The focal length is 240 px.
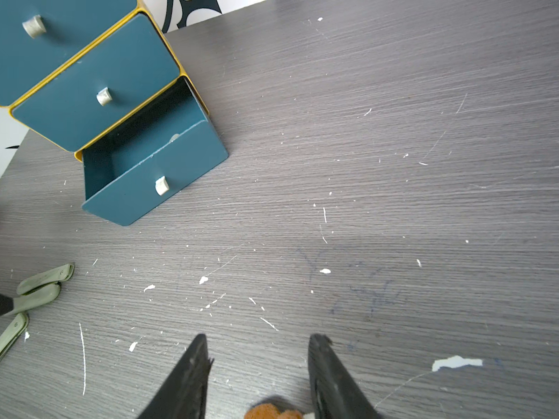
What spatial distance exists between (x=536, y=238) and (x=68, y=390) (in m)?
0.49

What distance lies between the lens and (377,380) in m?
0.19

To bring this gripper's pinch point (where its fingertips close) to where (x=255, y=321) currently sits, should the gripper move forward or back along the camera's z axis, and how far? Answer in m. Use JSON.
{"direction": "forward", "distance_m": 0.139}

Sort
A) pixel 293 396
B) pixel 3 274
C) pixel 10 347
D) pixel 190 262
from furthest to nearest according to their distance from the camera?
pixel 3 274
pixel 10 347
pixel 190 262
pixel 293 396

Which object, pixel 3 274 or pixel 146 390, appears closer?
pixel 146 390

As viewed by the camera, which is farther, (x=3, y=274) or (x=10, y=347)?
(x=3, y=274)

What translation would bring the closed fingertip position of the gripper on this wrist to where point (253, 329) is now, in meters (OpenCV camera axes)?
(-0.021, 0.060, 0.136)

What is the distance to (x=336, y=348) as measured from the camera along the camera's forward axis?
207 mm

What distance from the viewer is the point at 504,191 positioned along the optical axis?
0.22 meters

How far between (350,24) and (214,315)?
1.406 ft

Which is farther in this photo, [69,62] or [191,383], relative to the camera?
[69,62]

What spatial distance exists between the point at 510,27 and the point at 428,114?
13.7 centimetres

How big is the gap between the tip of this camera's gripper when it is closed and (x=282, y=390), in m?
0.15

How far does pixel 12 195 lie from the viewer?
473 millimetres

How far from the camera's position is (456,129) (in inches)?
10.08

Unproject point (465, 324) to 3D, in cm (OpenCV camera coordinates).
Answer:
(14.3, 8.4, 19.1)

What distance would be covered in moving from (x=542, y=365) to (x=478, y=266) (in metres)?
0.07

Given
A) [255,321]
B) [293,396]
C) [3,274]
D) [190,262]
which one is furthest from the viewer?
[3,274]

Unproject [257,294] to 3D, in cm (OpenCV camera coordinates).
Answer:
(-2.4, 8.3, 24.3)

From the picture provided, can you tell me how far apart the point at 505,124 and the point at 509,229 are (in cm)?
10.4

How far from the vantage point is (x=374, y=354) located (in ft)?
0.65

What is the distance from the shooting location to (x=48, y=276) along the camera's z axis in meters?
0.33

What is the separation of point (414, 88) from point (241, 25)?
14.08 inches

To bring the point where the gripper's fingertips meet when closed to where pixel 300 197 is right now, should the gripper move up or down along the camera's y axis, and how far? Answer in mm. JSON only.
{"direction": "up", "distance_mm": 65}

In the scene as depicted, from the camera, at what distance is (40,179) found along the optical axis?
462 millimetres

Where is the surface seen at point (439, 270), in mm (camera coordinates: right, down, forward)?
(136, 49, 210)

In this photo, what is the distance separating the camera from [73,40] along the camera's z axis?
0.23 metres
